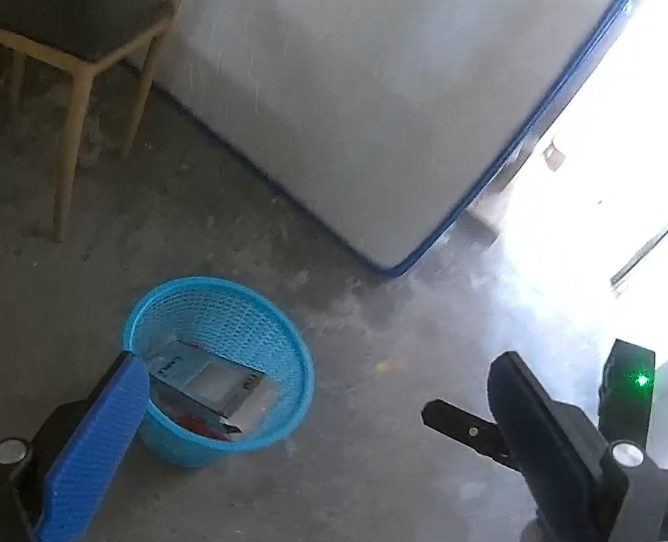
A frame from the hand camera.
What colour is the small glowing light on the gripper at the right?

The small light is green.

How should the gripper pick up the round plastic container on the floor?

Grip it gently by the rim and keep it upright so the things inside don't fall out.

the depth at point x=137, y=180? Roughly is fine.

94 cm

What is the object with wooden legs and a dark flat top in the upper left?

It looks like a chair or stool, only partly in view.

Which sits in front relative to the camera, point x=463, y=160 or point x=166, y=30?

Point x=166, y=30

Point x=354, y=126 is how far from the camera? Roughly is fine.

102 cm

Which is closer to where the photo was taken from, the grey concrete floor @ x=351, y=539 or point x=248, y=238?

The grey concrete floor @ x=351, y=539

